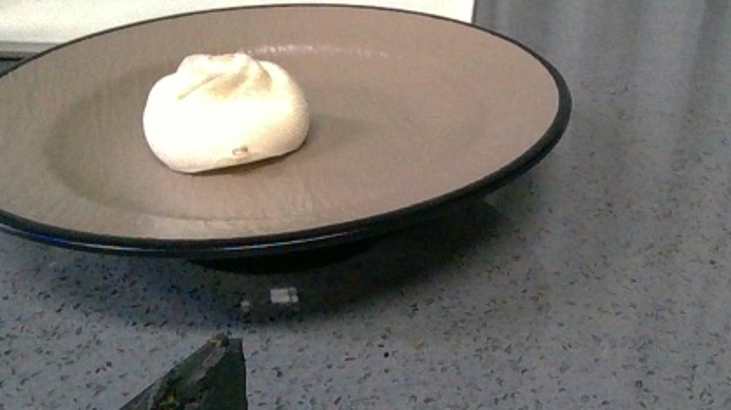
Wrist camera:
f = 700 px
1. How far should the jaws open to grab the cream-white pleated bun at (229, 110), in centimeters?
Probably around 5.8 centimeters.
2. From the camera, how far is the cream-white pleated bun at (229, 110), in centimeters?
Maybe 24.0 centimeters.
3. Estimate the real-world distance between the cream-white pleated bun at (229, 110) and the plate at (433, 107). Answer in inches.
3.7 inches
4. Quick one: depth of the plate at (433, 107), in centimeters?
Around 30.3 centimeters.
